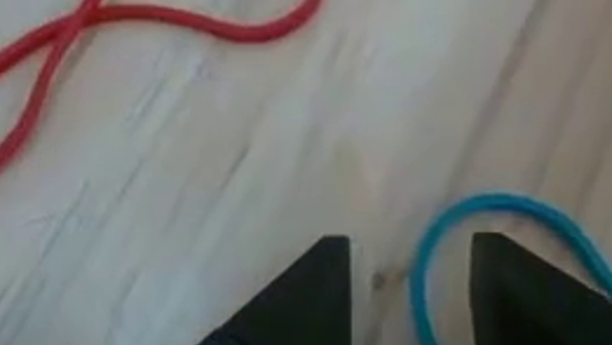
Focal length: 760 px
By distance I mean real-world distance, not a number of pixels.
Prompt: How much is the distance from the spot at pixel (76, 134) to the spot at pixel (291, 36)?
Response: It comes to 1.6 inches.

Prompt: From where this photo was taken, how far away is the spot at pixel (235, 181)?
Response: Looks like 5.0 inches.

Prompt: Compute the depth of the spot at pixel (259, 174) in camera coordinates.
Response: About 5.0 inches.

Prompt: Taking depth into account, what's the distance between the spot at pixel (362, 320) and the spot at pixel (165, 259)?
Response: Somewhere around 1.3 inches.

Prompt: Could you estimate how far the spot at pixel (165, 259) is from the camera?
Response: I'd say 4.9 inches.

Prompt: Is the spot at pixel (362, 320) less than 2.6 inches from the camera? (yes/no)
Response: no

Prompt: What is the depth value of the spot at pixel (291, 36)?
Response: The depth is 5.3 inches.

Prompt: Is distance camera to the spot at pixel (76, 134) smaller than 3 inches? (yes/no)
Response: no

